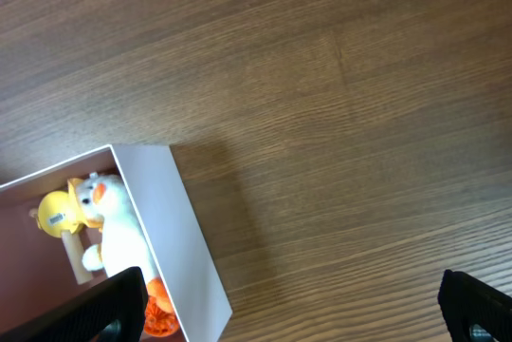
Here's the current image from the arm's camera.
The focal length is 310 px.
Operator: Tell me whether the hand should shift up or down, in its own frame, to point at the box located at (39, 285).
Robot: down
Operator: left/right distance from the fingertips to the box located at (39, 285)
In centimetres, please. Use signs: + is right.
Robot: -29
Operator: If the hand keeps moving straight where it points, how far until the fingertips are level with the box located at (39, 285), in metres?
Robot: 0.18
